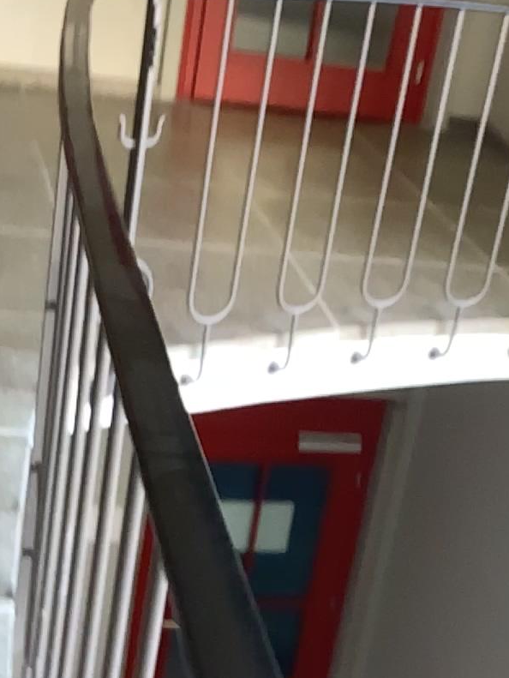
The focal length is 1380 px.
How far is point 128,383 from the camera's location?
1.13 metres

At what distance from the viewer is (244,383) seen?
12.4 ft

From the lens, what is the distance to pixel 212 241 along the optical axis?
436 cm

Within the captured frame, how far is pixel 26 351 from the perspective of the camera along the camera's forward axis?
132 inches

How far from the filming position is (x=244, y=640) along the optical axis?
78 centimetres

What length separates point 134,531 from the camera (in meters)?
1.10

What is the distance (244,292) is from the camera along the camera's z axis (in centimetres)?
405
